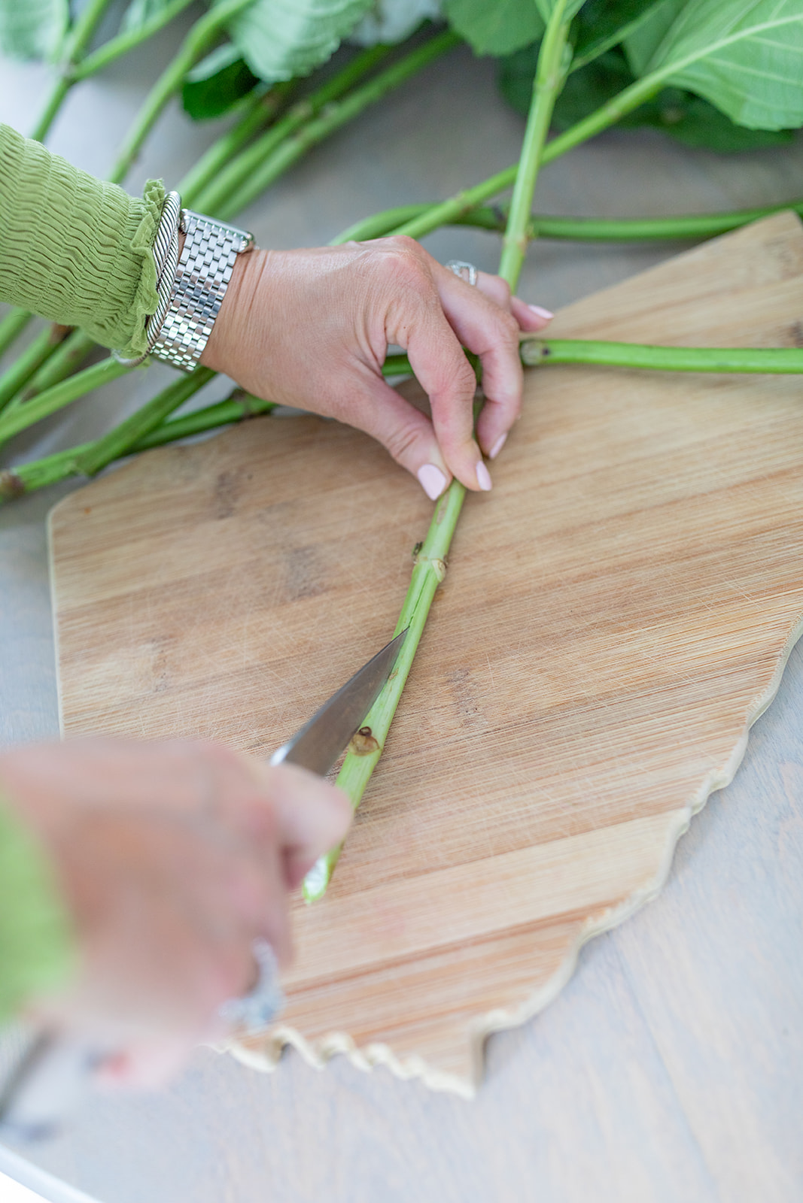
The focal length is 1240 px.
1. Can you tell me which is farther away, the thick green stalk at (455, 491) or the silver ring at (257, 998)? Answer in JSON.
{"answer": "thick green stalk"}
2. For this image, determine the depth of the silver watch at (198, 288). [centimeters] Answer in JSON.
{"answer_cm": 47.4}
